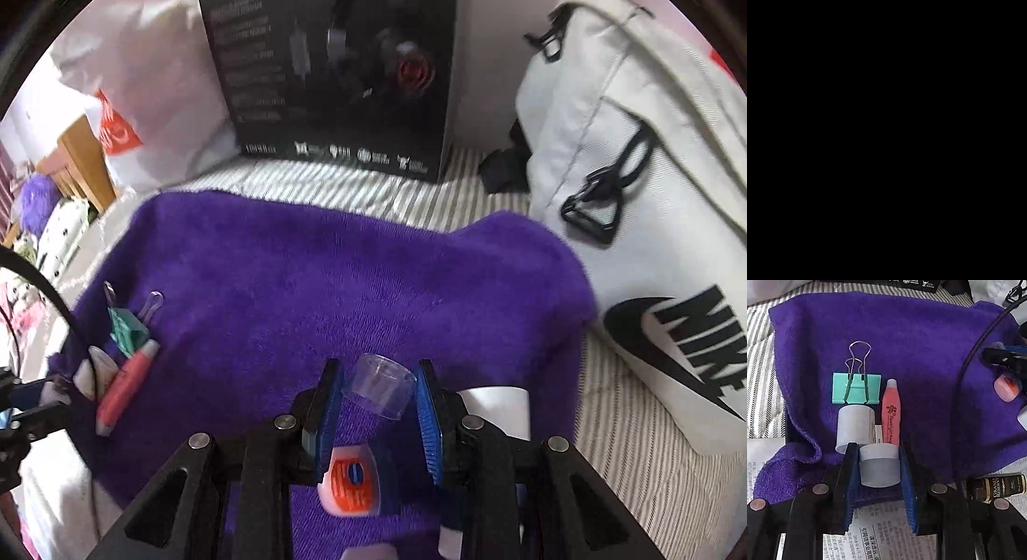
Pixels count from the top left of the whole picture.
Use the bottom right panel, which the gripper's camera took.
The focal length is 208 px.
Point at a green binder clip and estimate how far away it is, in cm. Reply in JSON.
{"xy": [856, 387], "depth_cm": 17.6}
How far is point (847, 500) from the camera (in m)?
0.07
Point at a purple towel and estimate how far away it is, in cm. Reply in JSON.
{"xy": [915, 331], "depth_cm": 25.3}
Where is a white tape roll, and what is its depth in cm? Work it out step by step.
Location: (855, 428)
Opposite edges: (836, 428), (875, 430)
Size in pixels = √((875 − 836)² + (430 − 428)²) = 39 px
Actual size ≈ 2.8 cm
Distance from the camera = focal length × actual size / size in pixels = 208 × 2.8 / 39 = 14.9 cm
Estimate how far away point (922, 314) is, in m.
0.25
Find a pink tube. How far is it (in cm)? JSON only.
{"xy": [891, 411], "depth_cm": 17.3}
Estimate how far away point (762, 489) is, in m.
0.10
